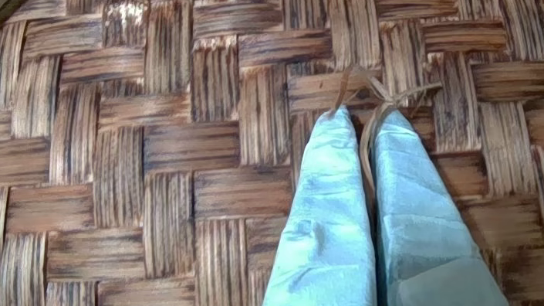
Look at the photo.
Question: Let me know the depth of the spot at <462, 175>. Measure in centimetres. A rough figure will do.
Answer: 15

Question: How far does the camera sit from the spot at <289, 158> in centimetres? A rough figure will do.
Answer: 16

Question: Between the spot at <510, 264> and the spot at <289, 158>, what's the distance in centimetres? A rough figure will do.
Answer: 8

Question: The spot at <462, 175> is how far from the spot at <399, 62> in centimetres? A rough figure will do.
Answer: 4

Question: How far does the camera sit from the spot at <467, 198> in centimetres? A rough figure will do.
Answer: 15

